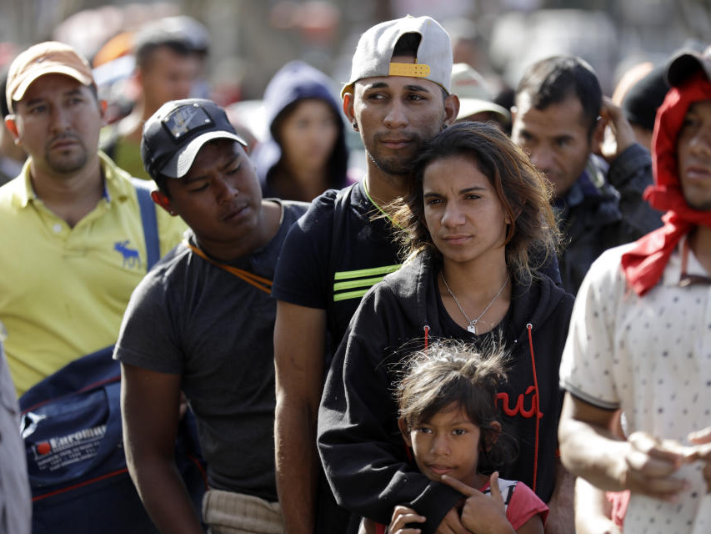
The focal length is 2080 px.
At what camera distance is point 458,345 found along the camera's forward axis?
5.97 metres

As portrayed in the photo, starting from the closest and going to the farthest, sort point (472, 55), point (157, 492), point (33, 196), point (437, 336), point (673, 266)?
point (673, 266)
point (437, 336)
point (157, 492)
point (33, 196)
point (472, 55)

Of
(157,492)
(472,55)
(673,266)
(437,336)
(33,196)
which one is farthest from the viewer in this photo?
(472,55)

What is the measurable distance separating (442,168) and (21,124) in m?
3.57

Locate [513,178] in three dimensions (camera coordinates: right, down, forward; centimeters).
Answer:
(47, -26, 624)

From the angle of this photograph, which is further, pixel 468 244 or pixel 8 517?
pixel 468 244

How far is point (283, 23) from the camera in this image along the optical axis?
61.8m

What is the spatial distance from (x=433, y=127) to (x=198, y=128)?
49.3 inches

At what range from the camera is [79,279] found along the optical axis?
8650 mm

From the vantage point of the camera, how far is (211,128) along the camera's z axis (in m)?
7.73

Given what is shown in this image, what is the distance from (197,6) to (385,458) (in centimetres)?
3584

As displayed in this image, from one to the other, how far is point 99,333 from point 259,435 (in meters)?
1.43

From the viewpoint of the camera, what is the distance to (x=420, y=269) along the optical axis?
20.3 feet

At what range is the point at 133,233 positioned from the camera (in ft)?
29.6

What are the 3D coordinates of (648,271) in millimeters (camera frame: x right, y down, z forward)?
(675, 11, 4807)

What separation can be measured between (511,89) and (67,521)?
23.8ft

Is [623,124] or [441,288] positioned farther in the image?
[623,124]

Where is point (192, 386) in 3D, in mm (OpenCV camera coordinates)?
(-587, 432, 7536)

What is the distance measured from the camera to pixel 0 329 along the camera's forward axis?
537cm

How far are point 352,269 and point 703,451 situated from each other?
2389 millimetres

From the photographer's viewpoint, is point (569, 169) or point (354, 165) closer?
point (569, 169)

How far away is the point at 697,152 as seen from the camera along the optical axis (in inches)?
184

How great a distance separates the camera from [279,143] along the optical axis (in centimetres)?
1200
